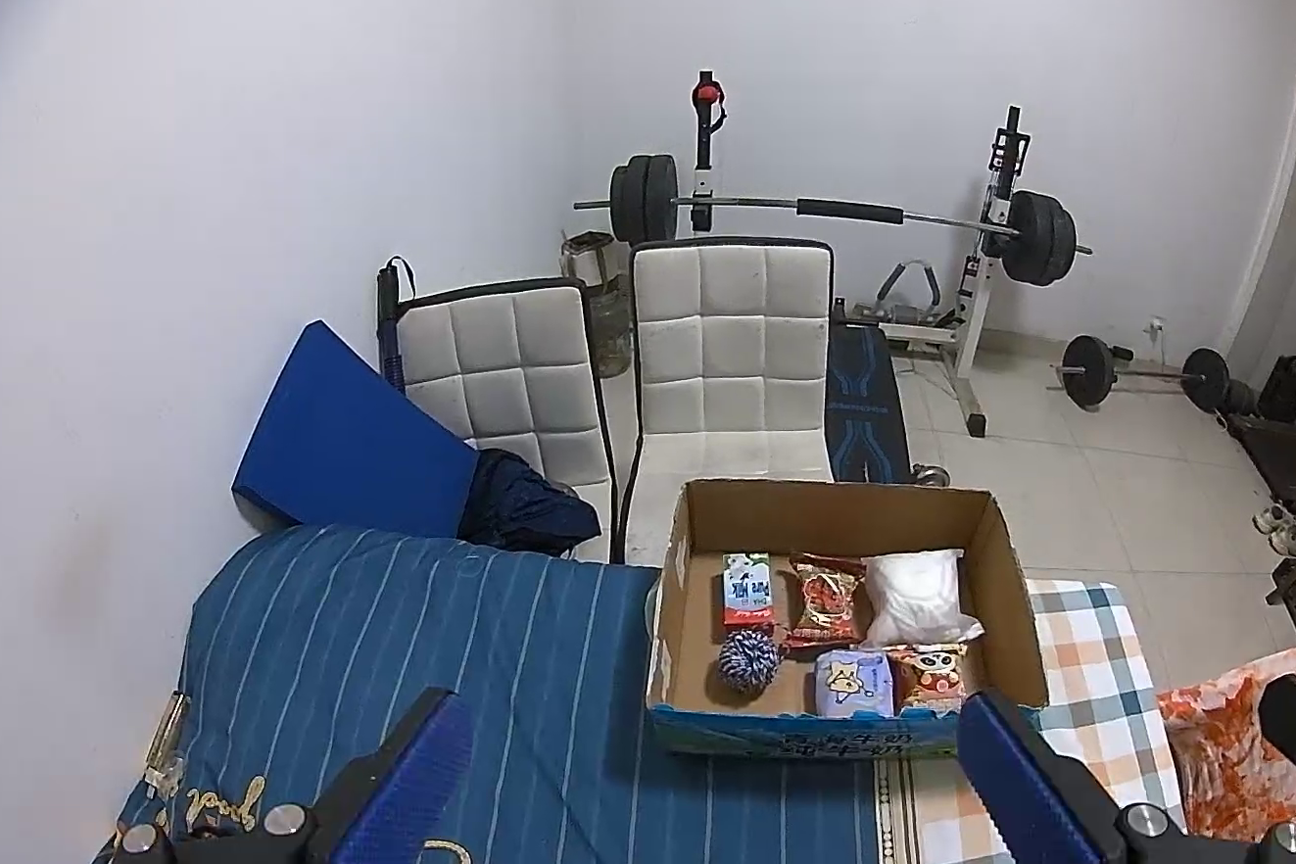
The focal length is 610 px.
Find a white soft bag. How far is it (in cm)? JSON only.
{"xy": [915, 597], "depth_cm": 55.2}
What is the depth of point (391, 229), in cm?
90.9
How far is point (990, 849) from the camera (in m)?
0.451
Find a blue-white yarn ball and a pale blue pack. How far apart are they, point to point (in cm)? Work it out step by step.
Blue-white yarn ball: pixel (745, 658), depth ≈ 53.6 cm
Pale blue pack: pixel (853, 683), depth ≈ 50.9 cm
Offset across the image ≈ 9.6 cm
Depth offset = 53.6 − 50.9 = 2.7 cm
Total distance = √(offset across the image² + depth offset²) = √(9.6² + 2.7²) = 10.0 cm
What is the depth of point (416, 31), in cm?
77.9
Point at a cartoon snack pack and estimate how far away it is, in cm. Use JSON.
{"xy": [933, 675], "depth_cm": 50.9}
